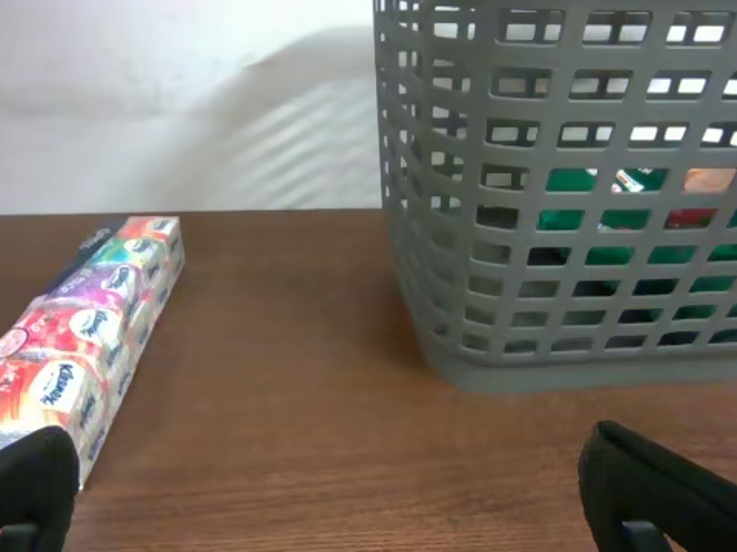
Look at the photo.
What is the distance between the camera and the point at 433,170? 0.276 m
How far back from the lens is the point at 235,85? 0.539 m
What's the 3D distance the point at 602,223 to the point at 235,85? 0.419 m
Who is nearer to the camera, the point at 602,223 or the point at 303,174? the point at 602,223
What depth does the camera see the point at 556,282 at? 0.305 m
Tell me the distance from the viewpoint to the point at 516,193. 0.256 m
For this image, determine the depth of the point at 429,338. 0.363 m
Can you estimate how far the point at 556,282 is from the point at 303,174? 0.374 m
